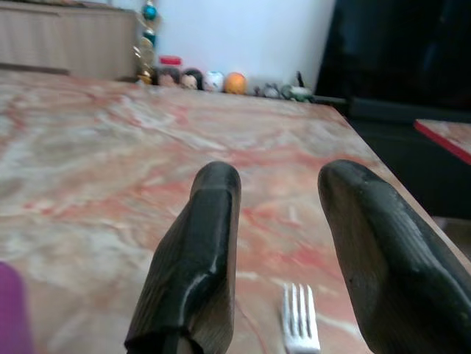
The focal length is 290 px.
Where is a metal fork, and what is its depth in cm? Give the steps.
Position in the image: (299, 323)
Edges: (282, 320), (315, 317)
Size in pixels = √((315 − 282)² + (320 − 317)²) = 33 px
True size ≈ 2.4 cm
Depth = focal length × true size / size in pixels = 290 × 2.4 / 33 = 21.1 cm
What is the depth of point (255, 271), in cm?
24.1
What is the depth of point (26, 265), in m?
0.226
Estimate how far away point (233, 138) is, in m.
0.500
